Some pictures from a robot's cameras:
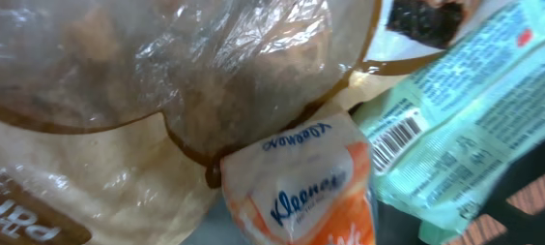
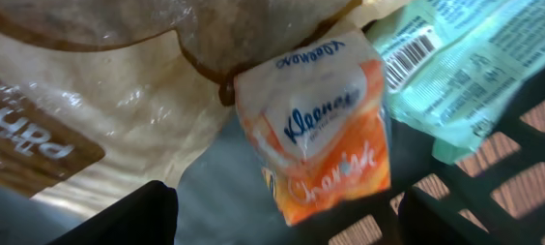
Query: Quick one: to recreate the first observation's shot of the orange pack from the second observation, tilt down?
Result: no
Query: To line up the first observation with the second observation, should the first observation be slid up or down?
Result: up
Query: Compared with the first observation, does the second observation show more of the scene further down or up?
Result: down
